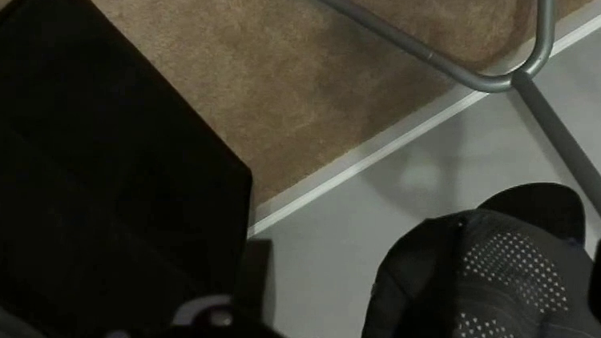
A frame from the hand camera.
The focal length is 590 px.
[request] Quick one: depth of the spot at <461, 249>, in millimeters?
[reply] 296 mm
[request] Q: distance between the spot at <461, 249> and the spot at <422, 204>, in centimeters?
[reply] 81.9 cm
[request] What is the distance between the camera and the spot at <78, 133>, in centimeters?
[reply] 94.8 cm
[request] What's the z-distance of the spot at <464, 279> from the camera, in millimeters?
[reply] 280 mm
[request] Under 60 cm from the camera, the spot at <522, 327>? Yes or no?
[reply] yes
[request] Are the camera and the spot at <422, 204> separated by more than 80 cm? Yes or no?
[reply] yes
